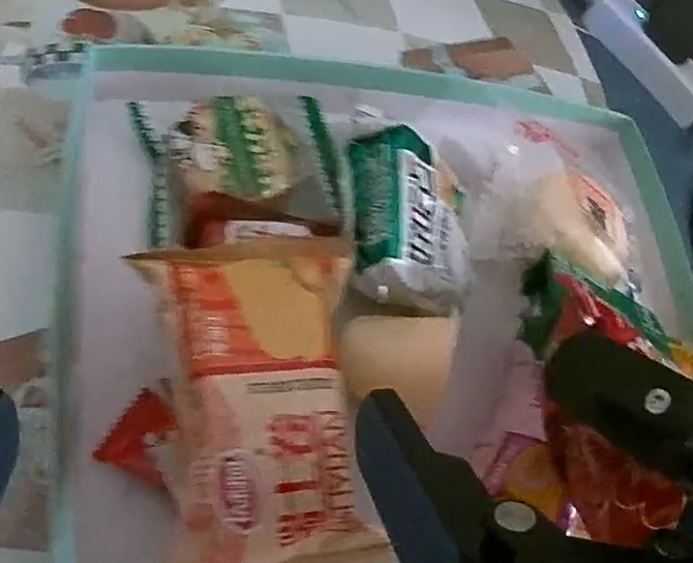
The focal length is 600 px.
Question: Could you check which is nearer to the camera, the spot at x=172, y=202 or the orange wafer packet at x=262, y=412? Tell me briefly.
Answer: the orange wafer packet at x=262, y=412

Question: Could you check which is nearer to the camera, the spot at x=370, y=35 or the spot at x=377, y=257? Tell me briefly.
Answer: the spot at x=377, y=257

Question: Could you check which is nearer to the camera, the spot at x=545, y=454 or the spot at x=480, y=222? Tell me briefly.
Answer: the spot at x=545, y=454

